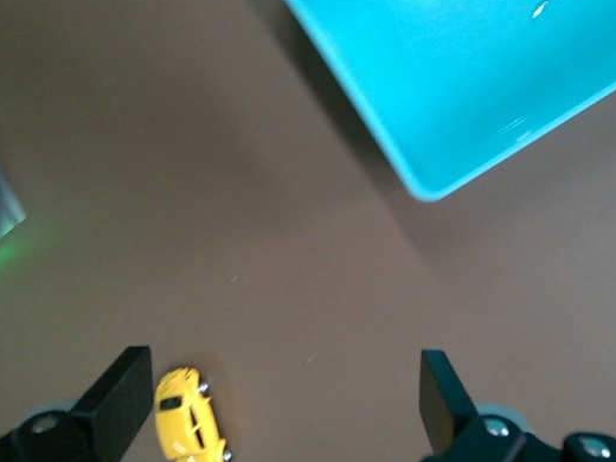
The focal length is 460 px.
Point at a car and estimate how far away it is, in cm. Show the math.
Location: (191, 429)
Opposite edges: (158, 436), (215, 416)
Span in pixels = sqrt((215 - 158)^2 + (436 - 416)^2) = 60 px
Physical span ≈ 5.2 cm
Distance = focal length * physical span / span in pixels = 460 * 5.2 / 60 = 39.9 cm
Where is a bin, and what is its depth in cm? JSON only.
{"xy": [472, 50], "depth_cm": 36.8}
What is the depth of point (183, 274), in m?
0.433
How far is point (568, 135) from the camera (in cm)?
35.6
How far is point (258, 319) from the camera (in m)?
0.421
